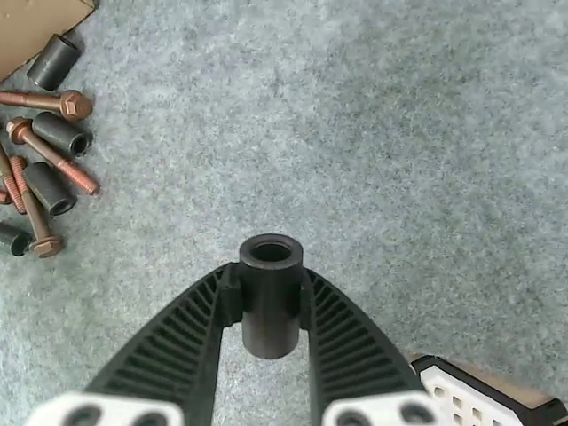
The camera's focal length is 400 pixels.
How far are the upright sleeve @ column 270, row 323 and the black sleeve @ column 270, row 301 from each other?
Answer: Roughly 1 centimeter
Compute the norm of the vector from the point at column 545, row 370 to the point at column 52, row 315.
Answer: Roughly 31 centimeters
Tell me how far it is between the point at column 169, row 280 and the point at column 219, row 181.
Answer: Roughly 7 centimeters
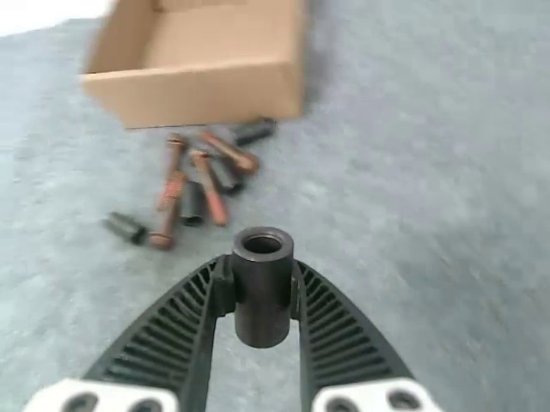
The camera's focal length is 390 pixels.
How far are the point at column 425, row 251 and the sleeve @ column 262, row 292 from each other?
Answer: Roughly 19 centimeters
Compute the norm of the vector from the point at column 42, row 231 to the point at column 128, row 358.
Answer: Roughly 33 centimeters
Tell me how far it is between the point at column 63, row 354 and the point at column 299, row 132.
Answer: Roughly 26 centimeters
